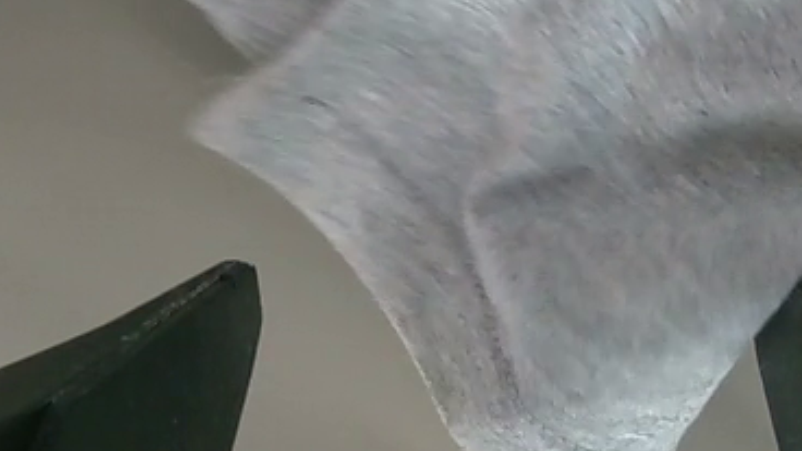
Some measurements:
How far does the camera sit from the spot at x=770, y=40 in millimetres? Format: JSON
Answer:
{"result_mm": 132}
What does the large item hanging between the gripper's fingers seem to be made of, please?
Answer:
Soft, slightly fuzzy fabric
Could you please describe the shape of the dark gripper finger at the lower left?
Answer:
It is wedge-like, narrowing to a blunt tip that points upward.
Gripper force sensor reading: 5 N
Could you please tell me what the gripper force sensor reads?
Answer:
5 N
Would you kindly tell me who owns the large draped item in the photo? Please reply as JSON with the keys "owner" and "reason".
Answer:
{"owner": null, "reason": "The photo can't show who owns it."}
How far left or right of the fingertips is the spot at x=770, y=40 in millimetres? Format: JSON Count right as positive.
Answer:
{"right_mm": 42}
